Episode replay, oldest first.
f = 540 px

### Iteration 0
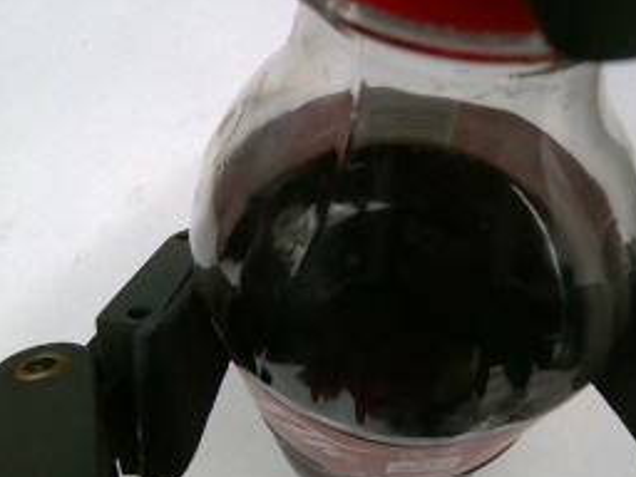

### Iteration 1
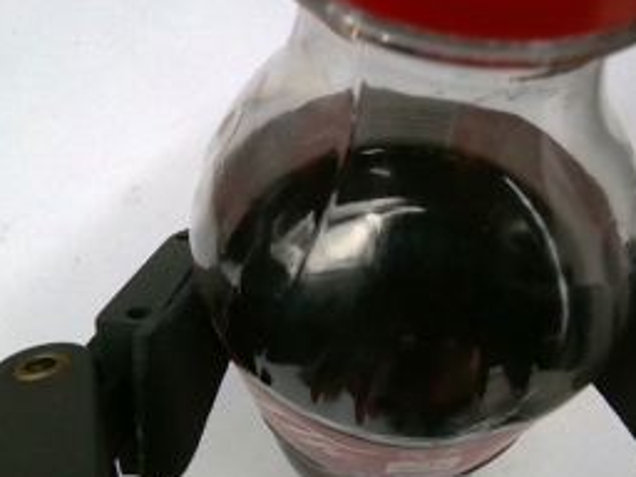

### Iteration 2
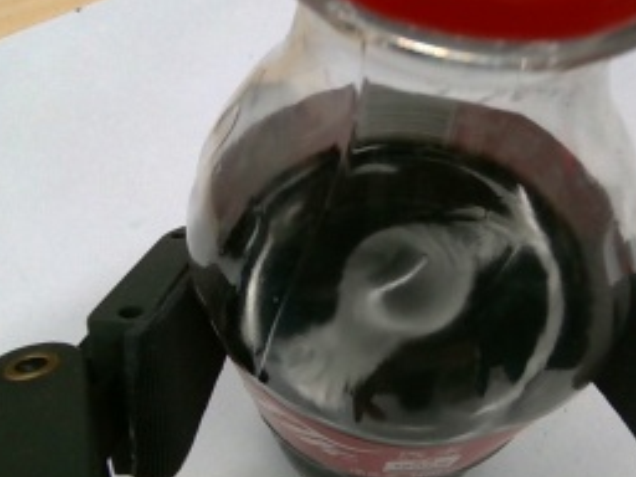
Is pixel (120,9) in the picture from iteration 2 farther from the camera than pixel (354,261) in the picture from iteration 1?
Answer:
yes
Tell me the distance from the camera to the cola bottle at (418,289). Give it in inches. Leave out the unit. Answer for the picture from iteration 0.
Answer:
2.6
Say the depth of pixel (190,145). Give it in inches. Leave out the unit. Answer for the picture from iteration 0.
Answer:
11.1
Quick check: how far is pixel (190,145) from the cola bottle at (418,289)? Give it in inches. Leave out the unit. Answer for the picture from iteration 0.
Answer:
9.3
